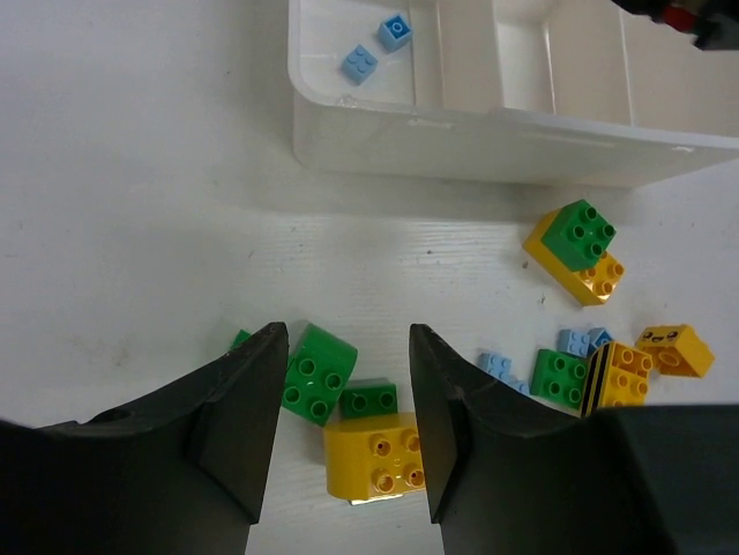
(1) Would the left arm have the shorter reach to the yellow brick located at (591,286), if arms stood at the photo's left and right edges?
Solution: no
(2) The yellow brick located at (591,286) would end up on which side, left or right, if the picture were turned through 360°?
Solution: right
